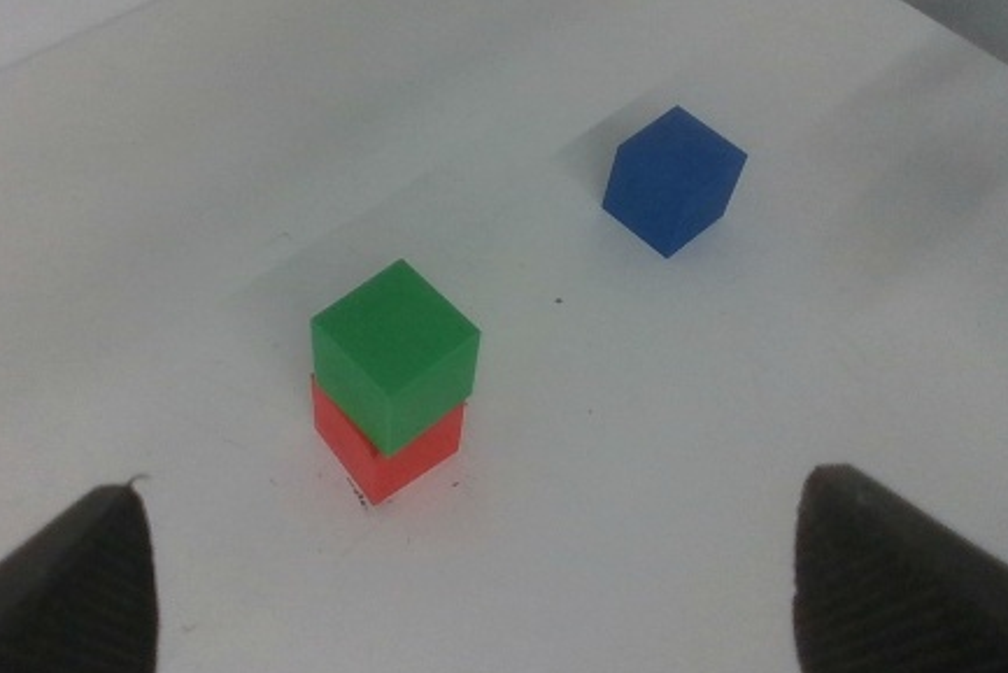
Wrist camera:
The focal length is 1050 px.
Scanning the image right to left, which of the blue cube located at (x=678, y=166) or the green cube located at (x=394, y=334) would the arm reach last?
the green cube
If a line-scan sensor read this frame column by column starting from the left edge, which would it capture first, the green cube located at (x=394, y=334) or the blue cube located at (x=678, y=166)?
the green cube
